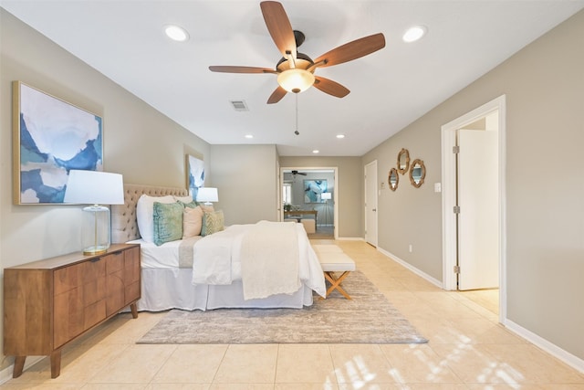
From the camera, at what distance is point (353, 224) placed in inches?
265

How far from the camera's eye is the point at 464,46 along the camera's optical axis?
1.88 metres

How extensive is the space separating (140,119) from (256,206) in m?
2.84

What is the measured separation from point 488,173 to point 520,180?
110 cm

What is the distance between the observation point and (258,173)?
5.21 m

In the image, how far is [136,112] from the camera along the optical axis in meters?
2.81

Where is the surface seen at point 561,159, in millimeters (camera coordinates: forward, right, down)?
(1684, 1950, -257)

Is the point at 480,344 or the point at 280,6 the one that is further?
the point at 480,344

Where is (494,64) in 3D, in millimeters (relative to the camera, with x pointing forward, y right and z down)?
(2148, 1865, -1204)

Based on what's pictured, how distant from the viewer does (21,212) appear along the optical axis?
1.61 metres

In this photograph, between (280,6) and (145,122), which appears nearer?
(280,6)

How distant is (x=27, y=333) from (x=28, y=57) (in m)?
1.90

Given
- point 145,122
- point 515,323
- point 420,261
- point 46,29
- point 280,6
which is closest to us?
point 280,6

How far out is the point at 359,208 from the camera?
674 cm

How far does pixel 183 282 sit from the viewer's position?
2.47 metres

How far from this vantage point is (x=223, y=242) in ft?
7.97

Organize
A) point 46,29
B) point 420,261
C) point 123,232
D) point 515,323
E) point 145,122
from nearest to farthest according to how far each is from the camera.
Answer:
point 46,29, point 515,323, point 123,232, point 145,122, point 420,261

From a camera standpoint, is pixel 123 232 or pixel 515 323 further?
pixel 123 232

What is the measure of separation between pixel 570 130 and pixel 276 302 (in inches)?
111

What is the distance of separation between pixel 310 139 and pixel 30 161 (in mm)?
3962

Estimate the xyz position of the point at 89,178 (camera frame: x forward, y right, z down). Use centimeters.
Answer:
(176, -153, -12)

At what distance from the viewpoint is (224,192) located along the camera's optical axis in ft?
17.2

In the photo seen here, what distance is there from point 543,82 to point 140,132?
13.1 ft
